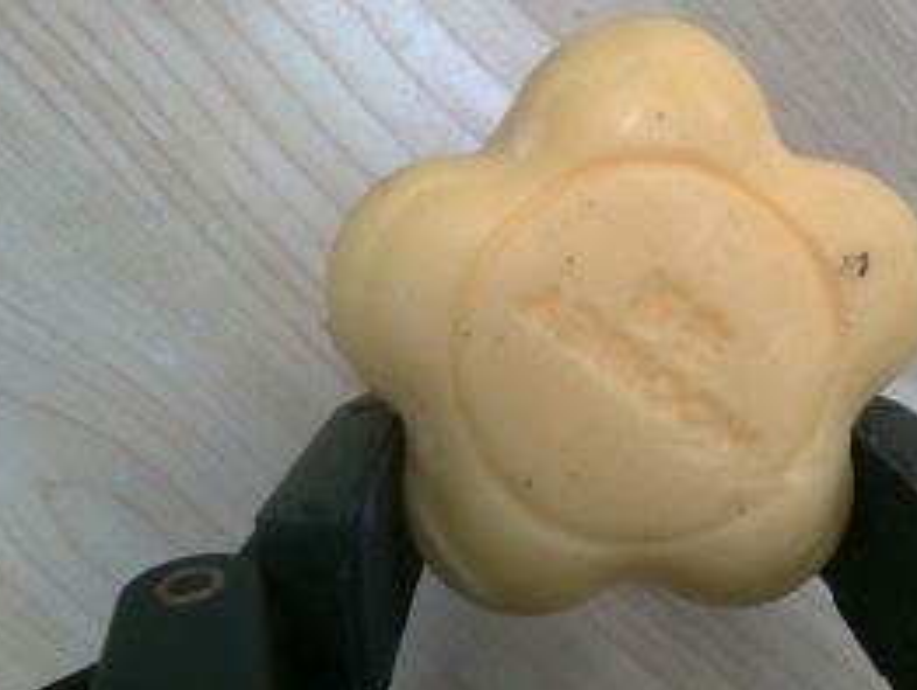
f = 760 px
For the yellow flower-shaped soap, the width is 56 mm.
